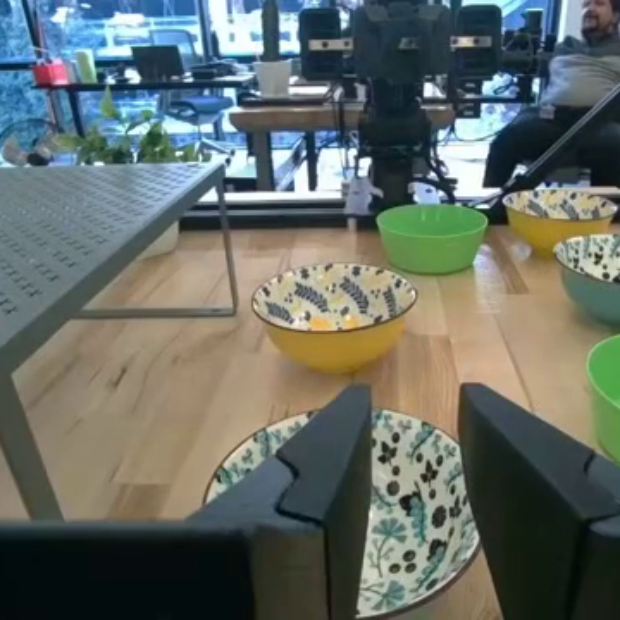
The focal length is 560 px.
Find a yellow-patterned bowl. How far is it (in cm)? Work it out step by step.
Position in the image: (331, 307)
Edges: (260, 318), (403, 318)
Span in pixels = 403 - 260 = 143 px
True span ~ 10.7 cm
Distance = focal length * true span / span in pixels = 560 * 10.7 / 143 = 41.9 cm
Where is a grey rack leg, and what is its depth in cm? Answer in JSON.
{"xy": [2, 402], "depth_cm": 19.4}
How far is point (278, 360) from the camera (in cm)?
43.9
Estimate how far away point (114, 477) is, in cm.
32.4
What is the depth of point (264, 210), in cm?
75.8
